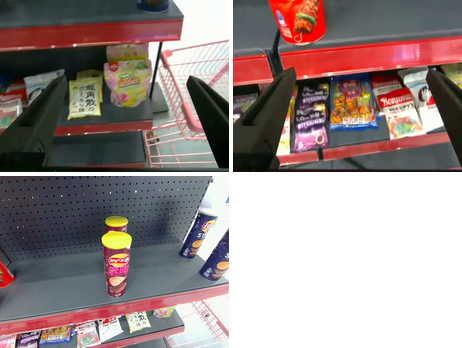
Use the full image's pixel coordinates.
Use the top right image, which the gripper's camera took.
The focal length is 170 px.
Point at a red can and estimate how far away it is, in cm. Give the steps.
Position in the image: (296, 11)
Endpoints: (274, 15), (323, 11)
Size in pixels = sqrt((323 - 274)**2 + (15 - 11)**2) = 49 px
Actual size ~ 5.9 cm
Distance from the camera = focal length * actual size / size in pixels = 170 * 5.9 / 49 = 20.5 cm
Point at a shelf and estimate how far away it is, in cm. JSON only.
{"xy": [401, 11], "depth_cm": 27.8}
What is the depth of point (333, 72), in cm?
23.7
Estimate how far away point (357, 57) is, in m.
0.23
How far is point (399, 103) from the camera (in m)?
0.59
